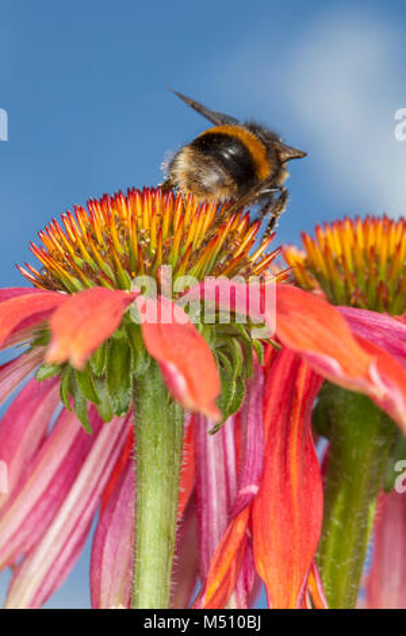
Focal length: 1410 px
Prompt: Who's farther from the camera here, the bee or the drooping petal seen at (x=287, y=482)?
Response: The bee.

Prompt: quick q: the flower stem seen at (x=156, y=487) under 40 cm from the cam? (Y/N)
Response: Y.

Prompt: How far off is the green sepal seen at (x=119, y=376) from whoever took this picture? Roughly is fine.
Response: 18 cm.

Prompt: For this image, is the spiky flower disc seen at (x=146, y=242) less than 9 cm away from the camera? (Y/N)
Response: N.

Prompt: Where along the depth axis is the surface at (x=263, y=523), counting from the camera? Roughly is fine.
Response: 19 cm.

Prompt: How far off is the surface at (x=100, y=279) from whoever took this picture? Roughly is fine.
Response: 19 cm.

